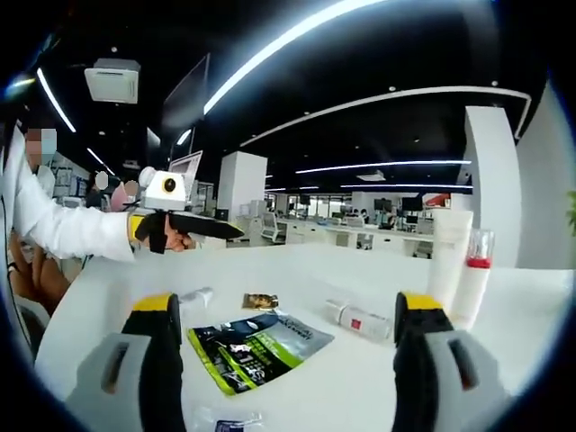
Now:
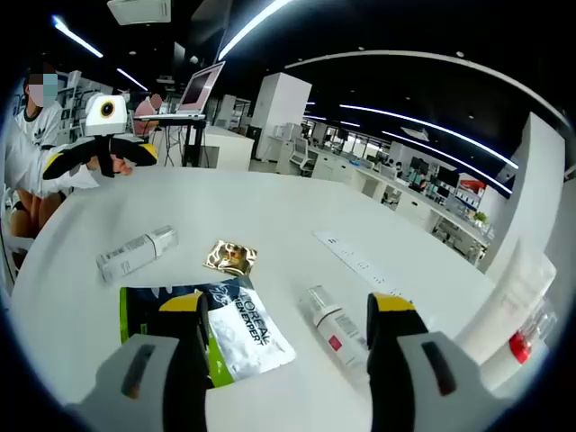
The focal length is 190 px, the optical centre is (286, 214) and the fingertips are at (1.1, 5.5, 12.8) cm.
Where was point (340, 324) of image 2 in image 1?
[353, 310]
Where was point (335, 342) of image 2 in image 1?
[355, 323]
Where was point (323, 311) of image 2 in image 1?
[340, 309]
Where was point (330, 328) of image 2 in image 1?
[349, 316]
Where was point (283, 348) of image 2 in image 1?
[325, 336]
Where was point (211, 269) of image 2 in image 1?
[250, 309]
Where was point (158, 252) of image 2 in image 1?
[205, 304]
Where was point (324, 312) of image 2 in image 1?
[340, 309]
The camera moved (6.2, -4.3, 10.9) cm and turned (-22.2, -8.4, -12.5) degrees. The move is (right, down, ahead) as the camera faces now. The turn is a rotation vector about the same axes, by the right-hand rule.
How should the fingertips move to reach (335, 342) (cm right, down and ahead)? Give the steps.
Match in image 1: (355, 323)
Lens distortion: large, but it has little effect on this depth
Without the rotation = (355, 323) rotated by (22.2, 8.4, 12.5) degrees = (360, 257)
Parallax in y = 257 - 342 = -85 px
Pixels from centre = 257 - 214 = 43 px
Depth = (focal length * move down - pixels from centre * move ahead) / parallax = (190 * (-4.3) - 43 * 10.9) / (-85) = (-817 - 468.7) / (-85) = -1285.7 / (-85) = 15.1 cm
Right of the camera ≈ 4.8 cm
Down from the camera ≈ 12.5 cm
Offset = (right, down, depth) - fingertips = (4.8, 12.5, 15.1) - (1.1, 5.5, 12.8) = (3.7, 7.0, 2.3) cm
Is that point where the fingertips would close? no
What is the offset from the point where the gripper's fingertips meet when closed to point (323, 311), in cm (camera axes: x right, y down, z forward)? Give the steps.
Match in image 1: (340, 309)
Lens distortion: too large to triangulate
Depth by eye ≈ 17.8 cm
Right of the camera ≈ 3.9 cm
Down from the camera ≈ 10.1 cm
Offset = (right, down, depth) - fingertips = (3.9, 10.1, 17.8) - (1.1, 5.5, 12.8) = (2.8, 4.6, 5.0) cm
Is that point where the fingertips would close? no
